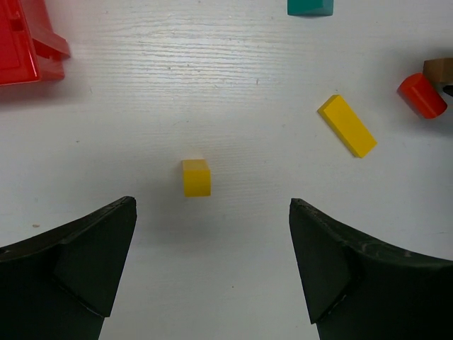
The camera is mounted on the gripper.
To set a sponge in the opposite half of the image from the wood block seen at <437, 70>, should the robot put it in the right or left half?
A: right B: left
B
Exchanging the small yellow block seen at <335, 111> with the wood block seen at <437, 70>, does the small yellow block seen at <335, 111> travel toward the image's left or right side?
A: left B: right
B
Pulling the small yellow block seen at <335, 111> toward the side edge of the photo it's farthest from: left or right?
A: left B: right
A
